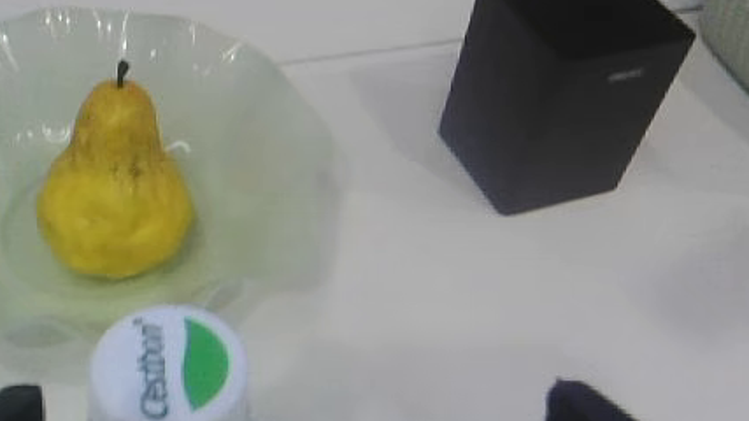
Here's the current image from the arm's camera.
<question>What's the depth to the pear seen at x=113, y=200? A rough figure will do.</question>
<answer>Its depth is about 36 cm.</answer>
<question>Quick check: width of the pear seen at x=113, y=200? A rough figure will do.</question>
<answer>Around 6 cm across.</answer>
